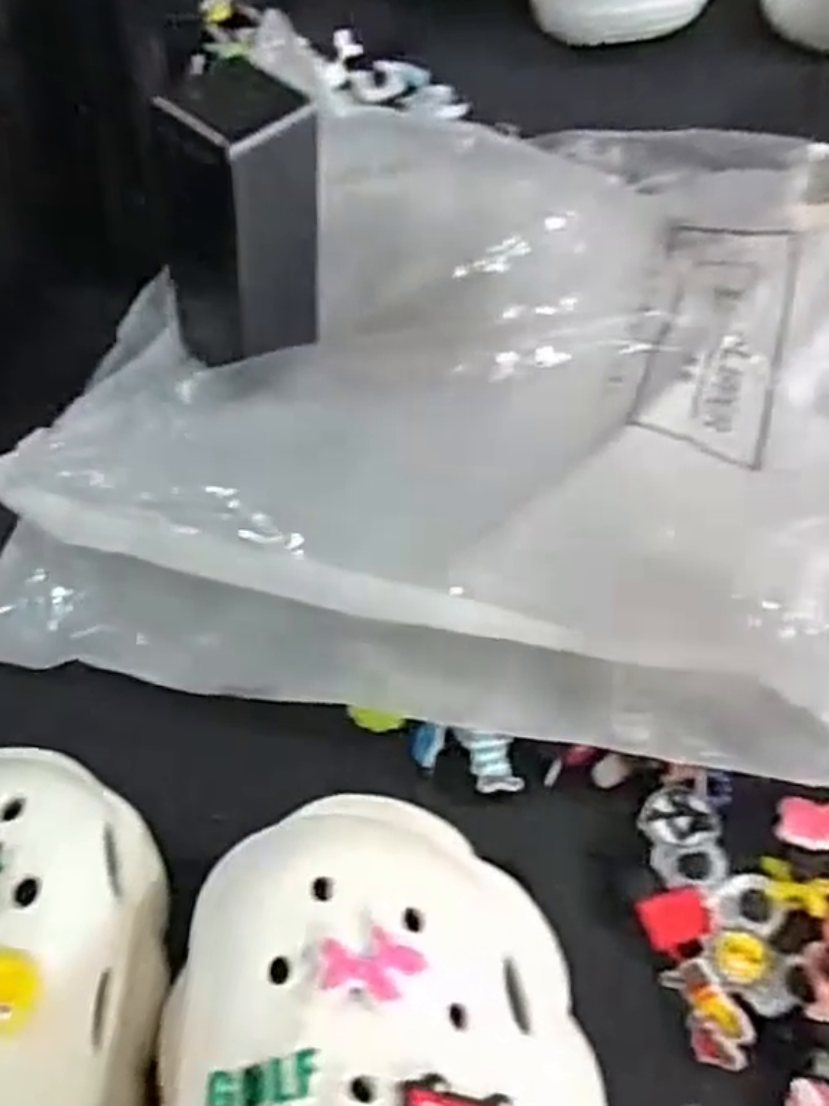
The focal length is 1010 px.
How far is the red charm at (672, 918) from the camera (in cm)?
34.2
